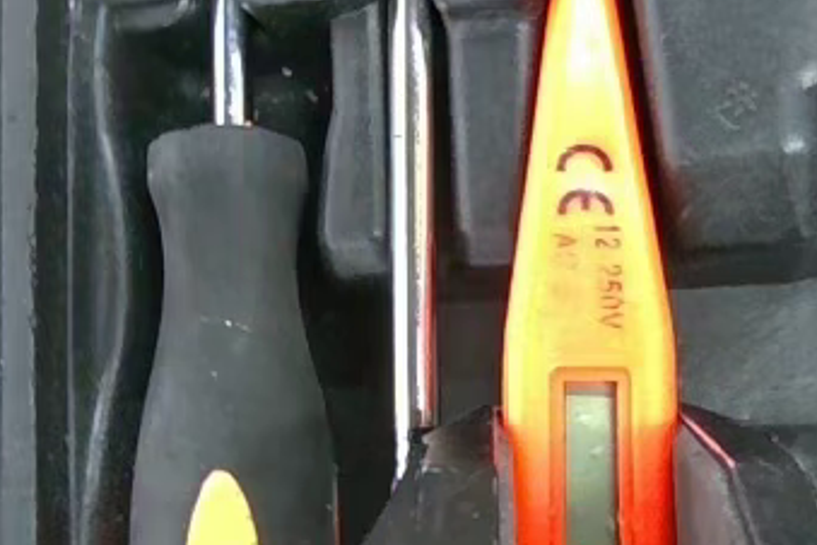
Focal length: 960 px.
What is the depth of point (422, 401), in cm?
10.8
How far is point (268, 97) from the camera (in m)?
0.117
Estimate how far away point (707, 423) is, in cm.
9.2
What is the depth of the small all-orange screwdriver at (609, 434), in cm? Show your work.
Real span: about 1.6 cm
Opposite edges: (505, 436), (673, 433)
Span in the image = sqrt((673 - 505)^2 + (436 - 433)^2) = 168 px
Distance from the camera = focal length * real span / span in the image = 960 * 1.6 / 168 = 9.1 cm
